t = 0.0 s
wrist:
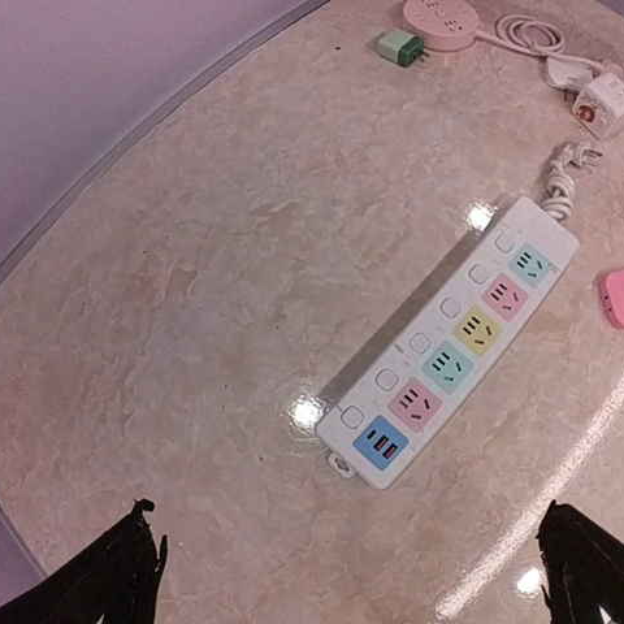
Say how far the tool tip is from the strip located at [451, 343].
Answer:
Approx. 0.302m.
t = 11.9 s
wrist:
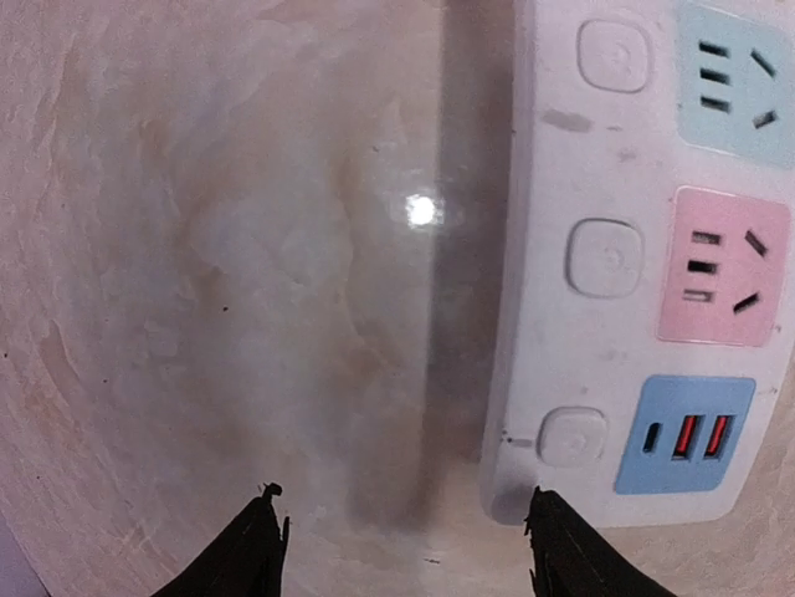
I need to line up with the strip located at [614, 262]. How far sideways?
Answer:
Right 0.042m.
